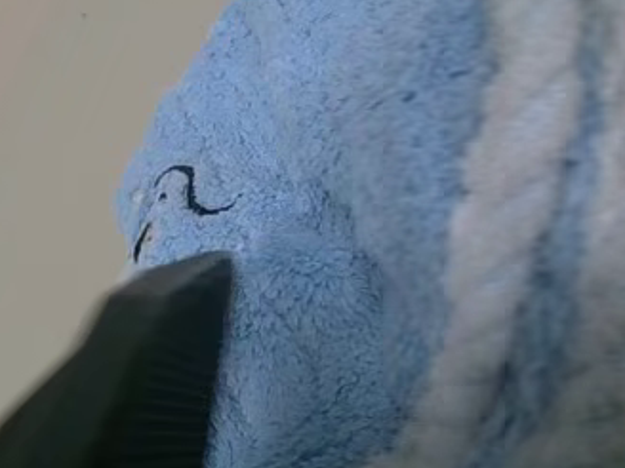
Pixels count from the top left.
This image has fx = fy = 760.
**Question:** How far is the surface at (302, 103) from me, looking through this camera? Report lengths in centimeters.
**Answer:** 11.0 cm, roughly.

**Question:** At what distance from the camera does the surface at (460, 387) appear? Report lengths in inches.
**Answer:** About 2.7 in from the camera.

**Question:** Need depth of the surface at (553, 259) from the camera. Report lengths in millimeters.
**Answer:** It's 67 mm away.

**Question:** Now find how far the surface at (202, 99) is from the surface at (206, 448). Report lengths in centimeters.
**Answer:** Looks like 7.3 cm.

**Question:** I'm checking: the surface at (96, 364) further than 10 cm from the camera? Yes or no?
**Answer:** No.

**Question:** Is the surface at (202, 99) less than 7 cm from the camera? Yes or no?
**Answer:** No.

